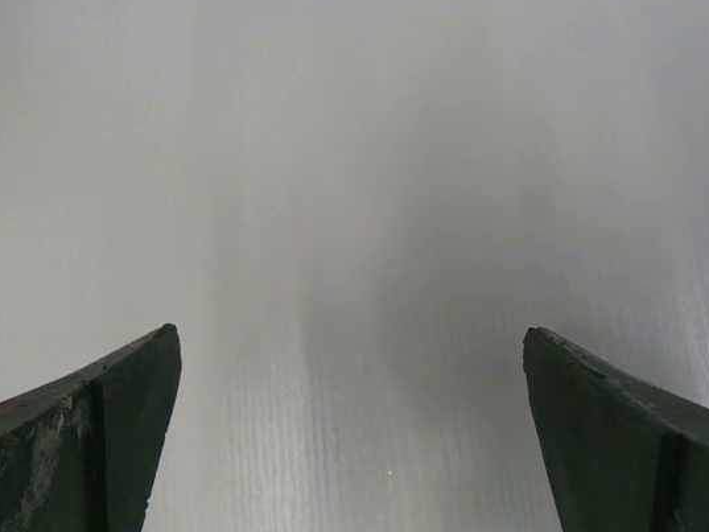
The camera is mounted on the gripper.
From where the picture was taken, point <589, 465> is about 4.2 inches away.
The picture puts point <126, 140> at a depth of 9.8 inches.
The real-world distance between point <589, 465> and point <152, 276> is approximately 7.1 inches.
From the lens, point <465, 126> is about 7.3 inches away.
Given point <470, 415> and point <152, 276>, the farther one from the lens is point <152, 276>.
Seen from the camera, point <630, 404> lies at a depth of 3.7 inches.
